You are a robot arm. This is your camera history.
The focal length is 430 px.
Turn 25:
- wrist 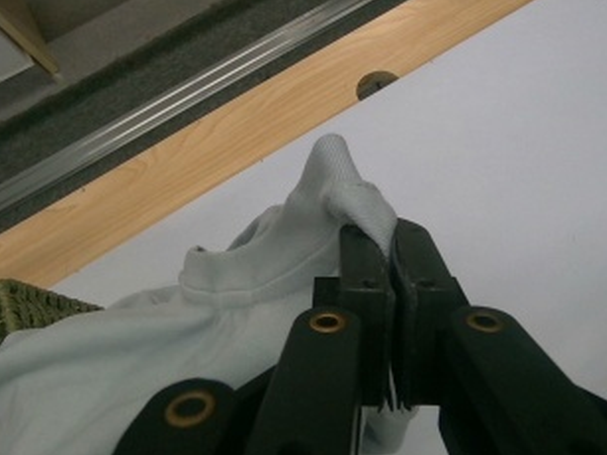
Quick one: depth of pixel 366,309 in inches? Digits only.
3.1
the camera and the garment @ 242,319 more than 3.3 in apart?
Yes
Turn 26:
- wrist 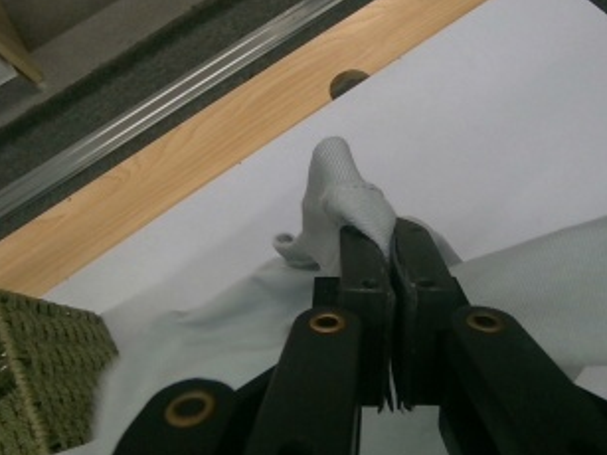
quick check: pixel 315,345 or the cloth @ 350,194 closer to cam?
pixel 315,345
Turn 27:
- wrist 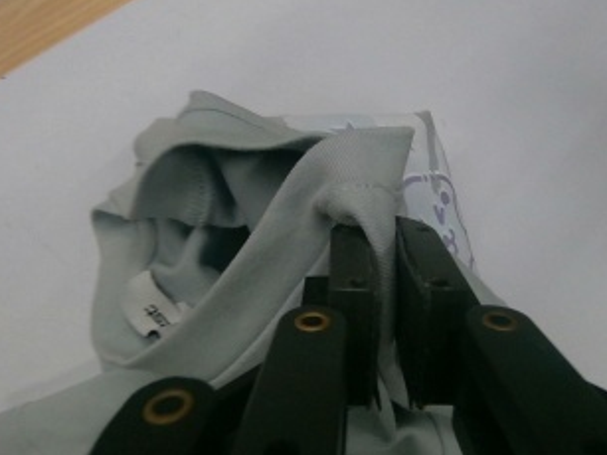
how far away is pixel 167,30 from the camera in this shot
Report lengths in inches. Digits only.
12.1
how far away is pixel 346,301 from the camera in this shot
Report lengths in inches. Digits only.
2.9
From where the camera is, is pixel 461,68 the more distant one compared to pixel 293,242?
Yes
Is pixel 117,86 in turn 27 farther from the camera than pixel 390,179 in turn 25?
No
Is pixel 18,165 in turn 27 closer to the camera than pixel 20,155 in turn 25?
Yes
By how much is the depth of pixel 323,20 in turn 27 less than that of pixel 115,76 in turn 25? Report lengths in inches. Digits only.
40.7
